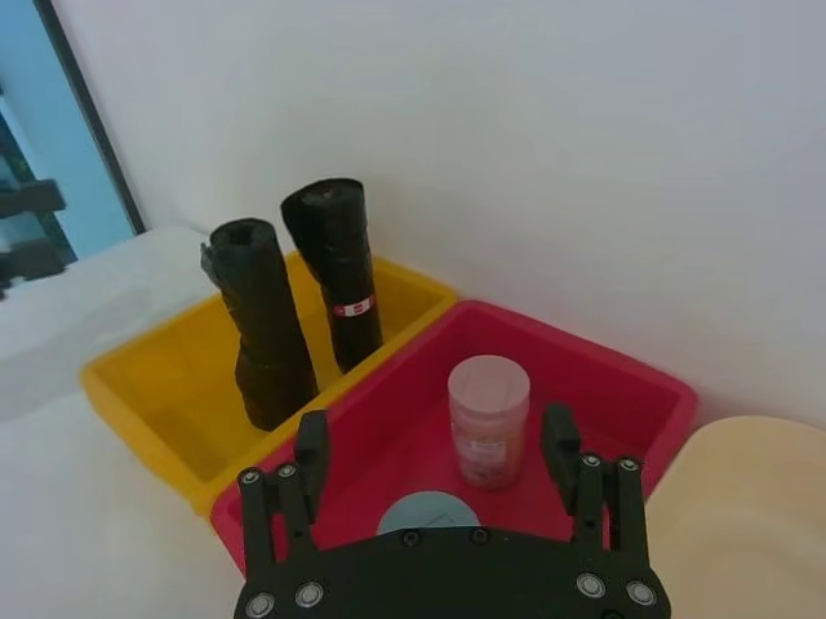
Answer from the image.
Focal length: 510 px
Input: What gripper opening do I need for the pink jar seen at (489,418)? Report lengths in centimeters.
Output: 4.5 centimeters.
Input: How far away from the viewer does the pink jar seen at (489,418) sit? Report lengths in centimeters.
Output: 29.6 centimeters.
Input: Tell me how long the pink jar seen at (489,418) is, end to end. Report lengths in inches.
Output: 3.5 inches.
